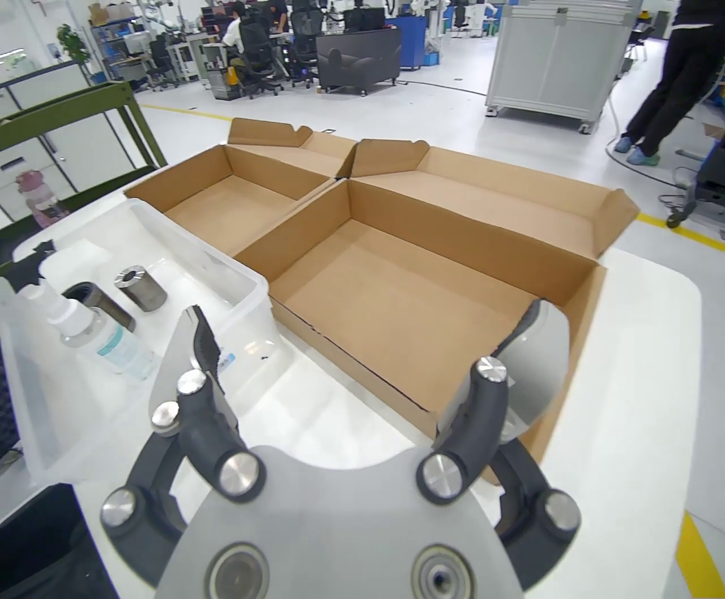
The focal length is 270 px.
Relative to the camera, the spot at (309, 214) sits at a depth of 14.5 inches.
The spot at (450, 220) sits 12.8 inches from the camera.
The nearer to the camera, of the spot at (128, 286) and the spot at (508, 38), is the spot at (128, 286).
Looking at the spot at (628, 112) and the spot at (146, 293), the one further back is the spot at (628, 112).
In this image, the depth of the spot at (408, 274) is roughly 13.7 inches.
